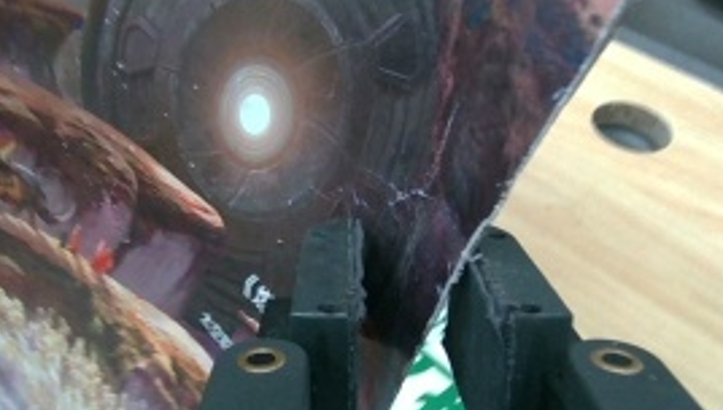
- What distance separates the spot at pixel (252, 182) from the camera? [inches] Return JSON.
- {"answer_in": 5.0}
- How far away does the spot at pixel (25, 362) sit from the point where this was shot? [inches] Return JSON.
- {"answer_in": 7.5}
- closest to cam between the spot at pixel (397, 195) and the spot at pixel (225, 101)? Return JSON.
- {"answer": "spot at pixel (397, 195)"}
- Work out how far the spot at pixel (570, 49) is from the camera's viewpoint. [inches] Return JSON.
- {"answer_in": 3.1}
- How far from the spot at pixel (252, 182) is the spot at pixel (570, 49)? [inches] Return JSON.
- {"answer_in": 2.8}
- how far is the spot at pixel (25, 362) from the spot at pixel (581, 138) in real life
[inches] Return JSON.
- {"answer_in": 12.5}
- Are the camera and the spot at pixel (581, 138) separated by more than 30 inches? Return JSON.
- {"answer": false}
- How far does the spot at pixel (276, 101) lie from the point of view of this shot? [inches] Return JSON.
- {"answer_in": 4.5}
